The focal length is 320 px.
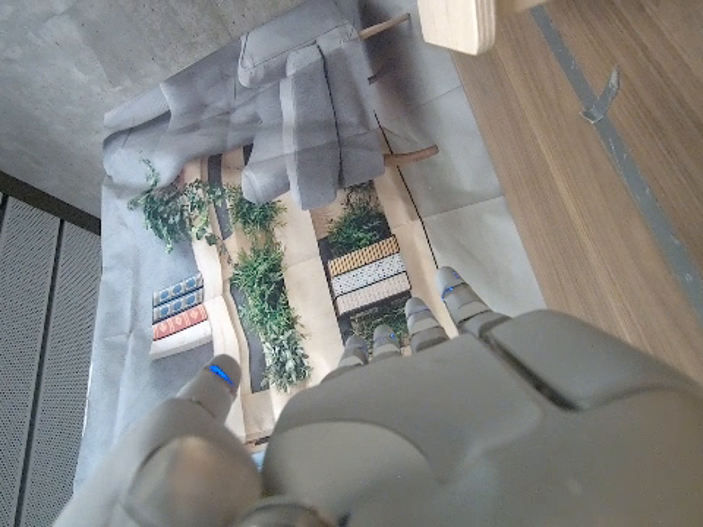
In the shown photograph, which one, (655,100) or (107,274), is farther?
(107,274)

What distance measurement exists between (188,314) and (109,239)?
0.333 metres

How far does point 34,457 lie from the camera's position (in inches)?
40.91

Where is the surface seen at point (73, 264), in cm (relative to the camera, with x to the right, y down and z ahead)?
(-120.2, 0.5, 135.1)

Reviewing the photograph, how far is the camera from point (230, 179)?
0.658 meters

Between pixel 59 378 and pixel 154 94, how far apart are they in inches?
41.15

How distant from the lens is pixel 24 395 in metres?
1.063

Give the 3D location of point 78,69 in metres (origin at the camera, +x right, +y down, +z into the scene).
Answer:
(-0.806, -0.523, 0.946)

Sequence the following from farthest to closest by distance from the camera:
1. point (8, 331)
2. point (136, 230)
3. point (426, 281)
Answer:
point (8, 331) > point (136, 230) > point (426, 281)

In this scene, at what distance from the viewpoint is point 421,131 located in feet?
2.139

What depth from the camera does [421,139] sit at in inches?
25.39

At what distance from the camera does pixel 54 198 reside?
4.434 ft

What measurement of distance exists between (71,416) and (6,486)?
24.3 cm

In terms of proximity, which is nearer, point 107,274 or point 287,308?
point 287,308

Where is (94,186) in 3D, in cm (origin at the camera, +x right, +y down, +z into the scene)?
(-109.5, -29.8, 134.7)

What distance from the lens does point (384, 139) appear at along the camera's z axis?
2.192ft

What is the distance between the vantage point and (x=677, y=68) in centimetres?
19.5

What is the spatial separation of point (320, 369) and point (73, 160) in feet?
4.359

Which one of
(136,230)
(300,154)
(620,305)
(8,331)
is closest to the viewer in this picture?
(620,305)

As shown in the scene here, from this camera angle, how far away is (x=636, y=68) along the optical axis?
0.735ft

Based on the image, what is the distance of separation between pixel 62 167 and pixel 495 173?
1540mm

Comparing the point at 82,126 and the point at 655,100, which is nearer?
the point at 655,100

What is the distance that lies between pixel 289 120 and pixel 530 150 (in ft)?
1.674
